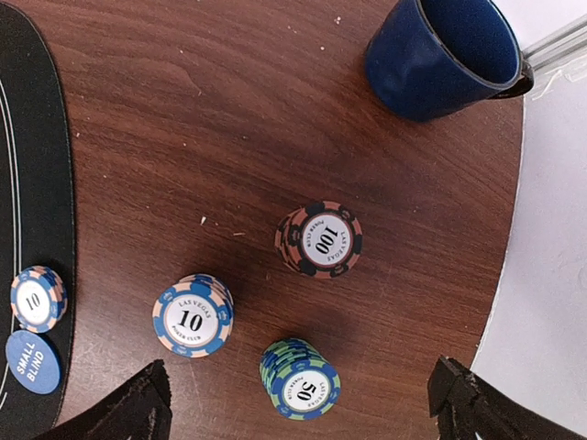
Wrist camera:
What's the remaining forward stroke to the dark blue mug (centimeters)?
Answer: 9.8 centimeters
Determine the vertical component, in the gripper camera image, of the dark blue mug's offset from the gripper's pointing line. Use centimeters.
Answer: 11.1 centimeters up
how much do we shift the wrist sideways to center the fingers on the dark blue mug
Use centimeters.
Answer: 7.4 centimeters right
